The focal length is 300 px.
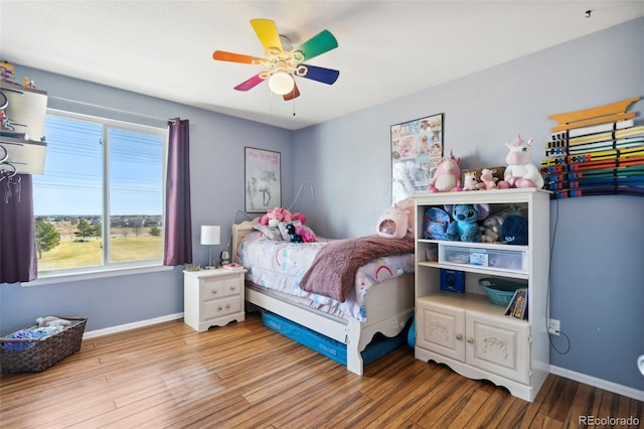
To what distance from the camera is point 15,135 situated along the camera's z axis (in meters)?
2.07

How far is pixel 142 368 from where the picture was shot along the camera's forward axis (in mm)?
2365

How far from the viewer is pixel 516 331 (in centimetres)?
198

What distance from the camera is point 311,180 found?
14.5 ft

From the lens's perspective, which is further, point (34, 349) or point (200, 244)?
point (200, 244)

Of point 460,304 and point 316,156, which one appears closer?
point 460,304

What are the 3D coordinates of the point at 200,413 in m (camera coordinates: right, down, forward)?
(-0.73, 1.20, 1.82)

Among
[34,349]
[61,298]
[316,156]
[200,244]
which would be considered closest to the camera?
[34,349]

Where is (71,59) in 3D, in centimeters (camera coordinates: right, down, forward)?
(-206, -127, 247)

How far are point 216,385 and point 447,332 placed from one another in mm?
1733

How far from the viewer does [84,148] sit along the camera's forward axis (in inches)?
117

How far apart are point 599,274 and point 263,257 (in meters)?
2.84

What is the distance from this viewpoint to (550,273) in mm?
2287

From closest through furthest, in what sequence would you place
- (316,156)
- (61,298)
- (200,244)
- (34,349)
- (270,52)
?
(270,52) < (34,349) < (61,298) < (200,244) < (316,156)

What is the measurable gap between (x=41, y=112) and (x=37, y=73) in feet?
2.71

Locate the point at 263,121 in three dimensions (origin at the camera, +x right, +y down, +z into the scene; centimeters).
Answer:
(-81, -129, 416)

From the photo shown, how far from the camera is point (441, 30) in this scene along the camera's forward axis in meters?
2.07

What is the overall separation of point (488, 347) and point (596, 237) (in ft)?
3.55

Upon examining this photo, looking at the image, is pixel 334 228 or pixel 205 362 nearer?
pixel 205 362

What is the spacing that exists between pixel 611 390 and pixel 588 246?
0.97m

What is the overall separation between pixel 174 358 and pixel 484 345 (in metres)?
2.45

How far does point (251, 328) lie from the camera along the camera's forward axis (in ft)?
10.5

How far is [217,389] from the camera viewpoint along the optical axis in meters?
2.07
